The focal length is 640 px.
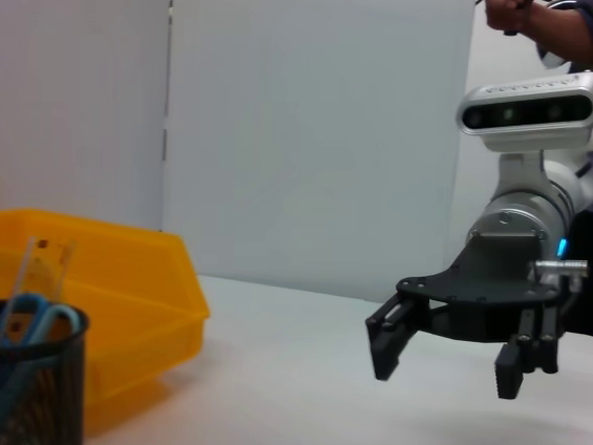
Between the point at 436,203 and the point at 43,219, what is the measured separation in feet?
1.574

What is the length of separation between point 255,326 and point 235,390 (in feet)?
0.555

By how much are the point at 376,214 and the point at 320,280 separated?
120mm

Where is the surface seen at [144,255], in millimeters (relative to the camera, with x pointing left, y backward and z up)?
(129, -540, -28)

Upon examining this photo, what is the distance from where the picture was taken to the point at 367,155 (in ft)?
2.763

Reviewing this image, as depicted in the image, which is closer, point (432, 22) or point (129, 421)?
point (129, 421)

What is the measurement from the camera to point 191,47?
2.874 ft

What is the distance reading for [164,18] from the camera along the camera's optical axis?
85.7cm

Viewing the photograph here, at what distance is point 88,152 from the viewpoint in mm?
734

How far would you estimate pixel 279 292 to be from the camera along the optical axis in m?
0.851

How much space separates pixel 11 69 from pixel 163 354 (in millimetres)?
316

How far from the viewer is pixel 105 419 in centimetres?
46.2

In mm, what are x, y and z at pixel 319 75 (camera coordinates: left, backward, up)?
(-30, -843, 194)

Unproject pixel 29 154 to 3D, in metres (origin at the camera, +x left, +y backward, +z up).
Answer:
(0.266, -0.641, 0.068)

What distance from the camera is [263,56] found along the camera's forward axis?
2.808 feet

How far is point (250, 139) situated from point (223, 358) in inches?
14.48

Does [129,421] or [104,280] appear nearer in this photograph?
[129,421]

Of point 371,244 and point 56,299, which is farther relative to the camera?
point 371,244

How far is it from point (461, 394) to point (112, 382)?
0.987 feet

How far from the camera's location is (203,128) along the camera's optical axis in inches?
34.95

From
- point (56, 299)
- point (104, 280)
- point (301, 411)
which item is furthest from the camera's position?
point (104, 280)

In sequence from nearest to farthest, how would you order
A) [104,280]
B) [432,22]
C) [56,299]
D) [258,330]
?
[56,299], [104,280], [258,330], [432,22]

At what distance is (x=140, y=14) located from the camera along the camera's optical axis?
2.627ft
